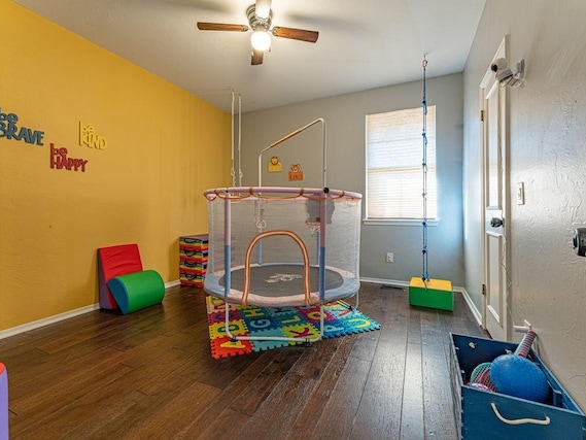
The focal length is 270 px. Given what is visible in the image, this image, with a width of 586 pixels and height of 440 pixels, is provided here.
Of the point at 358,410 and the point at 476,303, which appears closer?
the point at 358,410

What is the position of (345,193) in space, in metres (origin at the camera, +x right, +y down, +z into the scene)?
(0.42, -0.21, 2.13)

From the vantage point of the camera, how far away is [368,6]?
2.21 metres

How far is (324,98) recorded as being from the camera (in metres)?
4.00

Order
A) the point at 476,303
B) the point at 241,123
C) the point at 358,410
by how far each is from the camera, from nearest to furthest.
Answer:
the point at 358,410 < the point at 476,303 < the point at 241,123

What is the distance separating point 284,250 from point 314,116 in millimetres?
2394

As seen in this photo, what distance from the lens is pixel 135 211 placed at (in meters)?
3.28

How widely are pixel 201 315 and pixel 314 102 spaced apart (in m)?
3.29

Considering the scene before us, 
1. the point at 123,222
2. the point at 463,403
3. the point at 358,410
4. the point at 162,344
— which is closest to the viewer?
the point at 463,403

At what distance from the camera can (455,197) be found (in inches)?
126

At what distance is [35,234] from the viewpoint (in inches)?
96.1

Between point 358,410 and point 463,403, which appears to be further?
point 358,410

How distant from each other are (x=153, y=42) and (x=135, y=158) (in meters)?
1.25

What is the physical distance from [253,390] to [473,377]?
44.6 inches

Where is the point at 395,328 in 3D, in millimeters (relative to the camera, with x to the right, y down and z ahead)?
(888, 927, 2274)

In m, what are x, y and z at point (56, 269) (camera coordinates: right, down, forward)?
(-2.16, 0.45, 2.57)

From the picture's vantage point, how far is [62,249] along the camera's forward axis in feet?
8.58

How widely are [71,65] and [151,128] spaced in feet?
3.01

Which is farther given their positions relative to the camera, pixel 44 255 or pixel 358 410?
pixel 44 255

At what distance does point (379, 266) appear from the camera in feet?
12.0

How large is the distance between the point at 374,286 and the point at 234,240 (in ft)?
6.95

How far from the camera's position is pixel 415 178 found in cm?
344

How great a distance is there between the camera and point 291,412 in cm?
134
